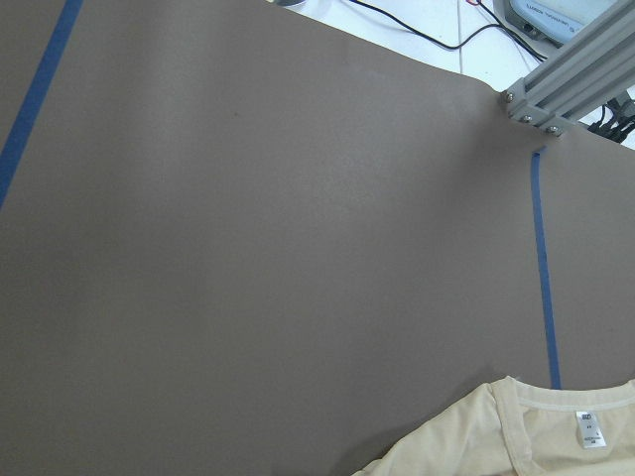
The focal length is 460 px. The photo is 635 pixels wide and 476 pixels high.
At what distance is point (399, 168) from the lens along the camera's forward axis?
0.369 meters

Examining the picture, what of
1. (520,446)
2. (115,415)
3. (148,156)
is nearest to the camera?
(115,415)

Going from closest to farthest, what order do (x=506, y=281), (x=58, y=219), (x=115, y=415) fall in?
(x=115, y=415) < (x=58, y=219) < (x=506, y=281)

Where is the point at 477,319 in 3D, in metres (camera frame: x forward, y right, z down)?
(0.349, 0.121, 0.060)

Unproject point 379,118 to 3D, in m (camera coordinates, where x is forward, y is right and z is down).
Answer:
(0.379, 0.050, -0.100)

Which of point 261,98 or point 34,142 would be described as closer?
point 34,142

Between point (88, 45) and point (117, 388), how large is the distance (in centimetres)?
21.9

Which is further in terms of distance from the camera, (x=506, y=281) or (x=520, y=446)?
(x=506, y=281)

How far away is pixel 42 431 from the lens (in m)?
0.224

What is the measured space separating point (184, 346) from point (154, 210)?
85 millimetres

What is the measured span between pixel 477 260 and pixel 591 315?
122mm

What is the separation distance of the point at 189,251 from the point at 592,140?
1.425 ft

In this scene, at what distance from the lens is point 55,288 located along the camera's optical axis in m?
0.248

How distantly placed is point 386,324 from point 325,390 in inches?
2.49

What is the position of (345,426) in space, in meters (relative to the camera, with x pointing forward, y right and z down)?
(0.283, 0.017, 0.114)

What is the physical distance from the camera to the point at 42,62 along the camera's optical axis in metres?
0.286

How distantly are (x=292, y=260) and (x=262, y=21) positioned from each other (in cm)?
19.8

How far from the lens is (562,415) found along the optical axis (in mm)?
344

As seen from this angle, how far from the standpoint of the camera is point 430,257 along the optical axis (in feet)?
1.152

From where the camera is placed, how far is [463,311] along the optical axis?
346mm

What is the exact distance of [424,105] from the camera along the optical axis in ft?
1.325

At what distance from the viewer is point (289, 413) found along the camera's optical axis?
0.273m

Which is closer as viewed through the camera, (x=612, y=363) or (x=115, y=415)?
(x=115, y=415)
